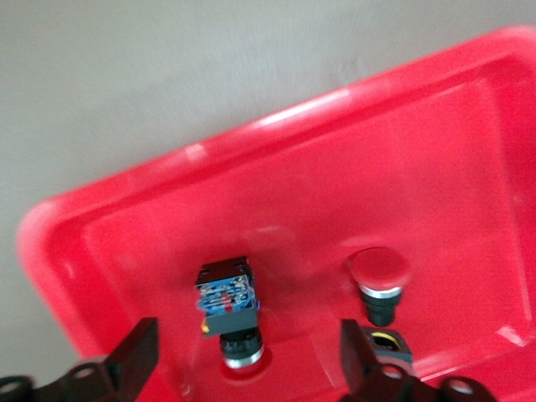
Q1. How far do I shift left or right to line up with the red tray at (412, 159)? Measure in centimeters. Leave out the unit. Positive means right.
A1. +10.6

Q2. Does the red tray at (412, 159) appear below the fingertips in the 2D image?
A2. no

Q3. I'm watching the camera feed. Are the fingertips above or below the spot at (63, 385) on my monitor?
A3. above

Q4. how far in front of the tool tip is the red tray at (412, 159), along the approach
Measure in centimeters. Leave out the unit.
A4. 6.2

